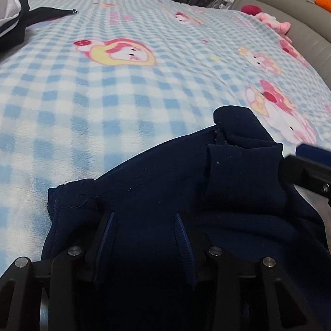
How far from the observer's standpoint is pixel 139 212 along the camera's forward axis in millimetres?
106

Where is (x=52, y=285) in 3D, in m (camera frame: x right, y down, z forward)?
(-0.040, 0.044, 0.047)

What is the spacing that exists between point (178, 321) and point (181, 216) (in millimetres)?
63

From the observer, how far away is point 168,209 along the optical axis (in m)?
0.113

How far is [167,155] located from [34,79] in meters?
0.148

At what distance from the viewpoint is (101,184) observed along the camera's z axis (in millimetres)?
102

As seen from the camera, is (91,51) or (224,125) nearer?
(224,125)

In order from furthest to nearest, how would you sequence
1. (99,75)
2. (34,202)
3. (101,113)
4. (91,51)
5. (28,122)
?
(91,51) > (99,75) > (101,113) > (28,122) > (34,202)

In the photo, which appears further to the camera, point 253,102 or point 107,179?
point 253,102

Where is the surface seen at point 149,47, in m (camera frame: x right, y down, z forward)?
(-0.019, -0.187, 0.249)

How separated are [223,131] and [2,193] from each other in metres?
0.169

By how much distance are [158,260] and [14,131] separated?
127 mm

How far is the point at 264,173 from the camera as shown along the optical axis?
4.65 inches

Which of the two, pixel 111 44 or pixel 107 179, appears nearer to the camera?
pixel 107 179

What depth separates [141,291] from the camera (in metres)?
0.079

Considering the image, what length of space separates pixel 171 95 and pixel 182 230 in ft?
0.430

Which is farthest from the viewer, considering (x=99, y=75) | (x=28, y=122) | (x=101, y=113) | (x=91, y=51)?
(x=91, y=51)

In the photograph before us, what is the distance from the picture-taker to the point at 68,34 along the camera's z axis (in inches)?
8.94

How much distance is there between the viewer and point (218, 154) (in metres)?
0.124

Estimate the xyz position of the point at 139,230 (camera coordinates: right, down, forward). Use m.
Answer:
(-0.014, 0.037, 0.102)

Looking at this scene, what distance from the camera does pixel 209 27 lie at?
549 millimetres

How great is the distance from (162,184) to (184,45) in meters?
0.324

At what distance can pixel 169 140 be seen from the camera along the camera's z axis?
14.1cm
